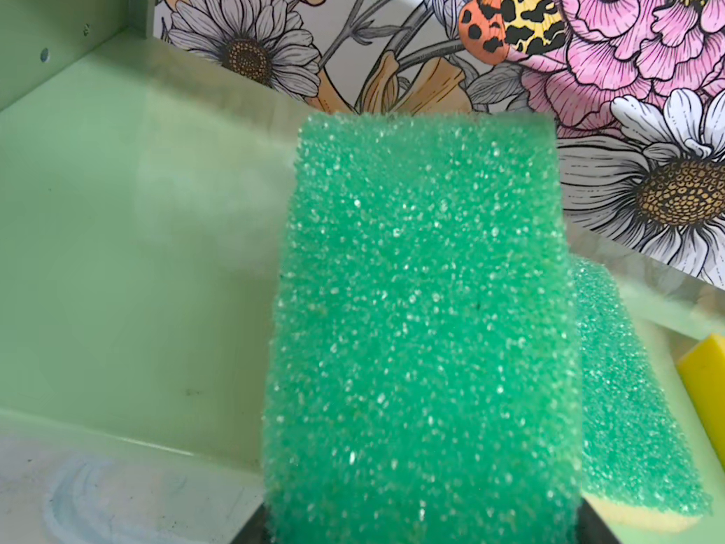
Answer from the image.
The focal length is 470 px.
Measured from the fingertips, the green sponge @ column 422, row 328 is 1.5 in away.
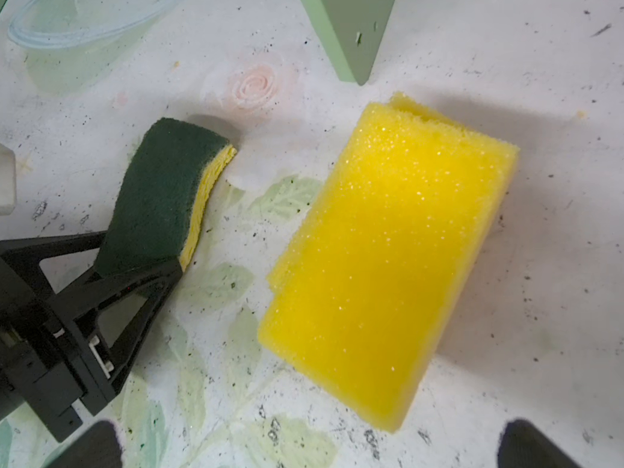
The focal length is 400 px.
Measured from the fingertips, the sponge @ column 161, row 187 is 8.7 in away.
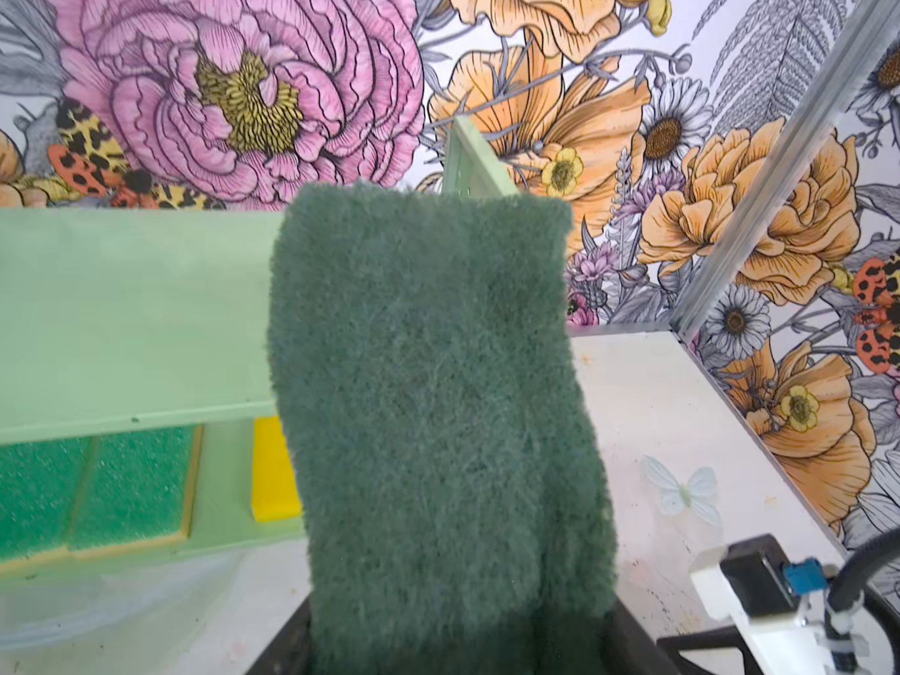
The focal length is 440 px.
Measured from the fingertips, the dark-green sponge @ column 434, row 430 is 1.6 in away.
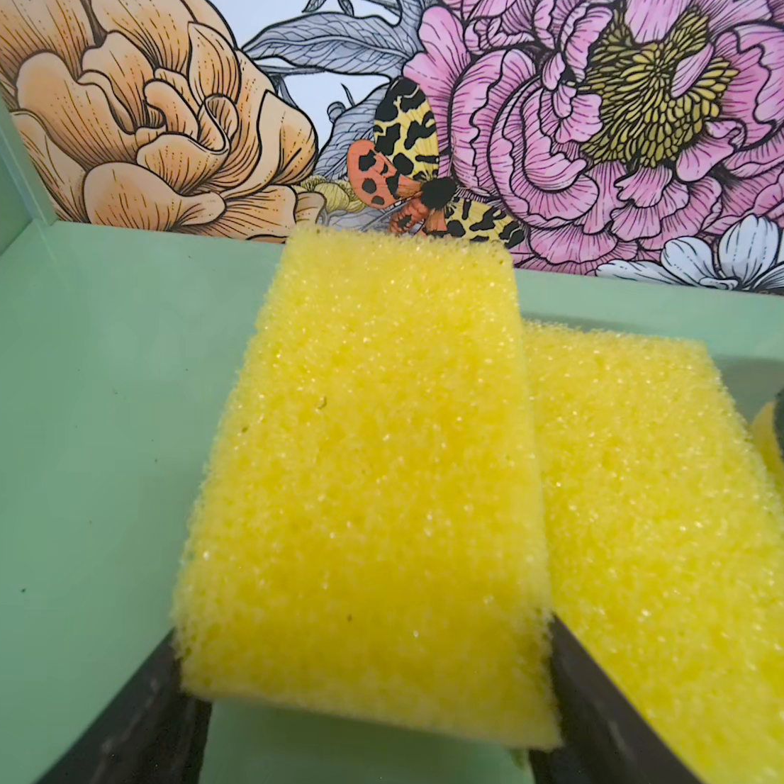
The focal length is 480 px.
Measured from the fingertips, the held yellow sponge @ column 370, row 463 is 1.2 in away.
